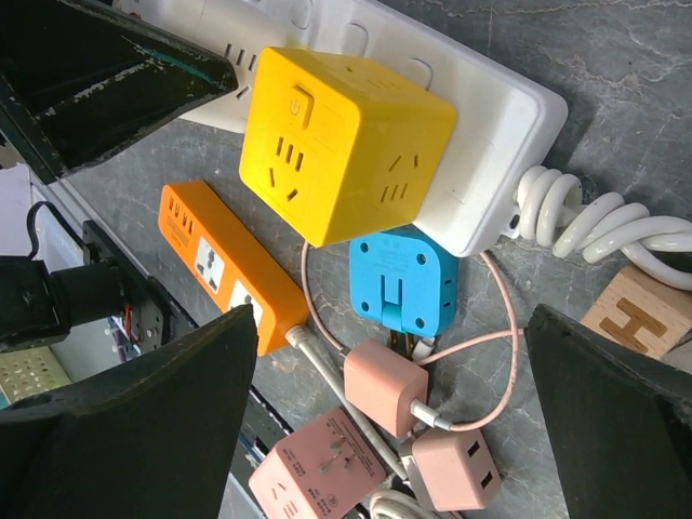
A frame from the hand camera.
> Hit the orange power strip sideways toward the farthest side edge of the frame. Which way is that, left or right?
right
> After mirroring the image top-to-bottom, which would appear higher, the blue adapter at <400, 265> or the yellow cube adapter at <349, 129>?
the blue adapter
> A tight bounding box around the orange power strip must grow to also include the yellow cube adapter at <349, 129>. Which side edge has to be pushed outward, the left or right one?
right
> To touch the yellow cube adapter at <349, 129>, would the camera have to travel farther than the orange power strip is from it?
no
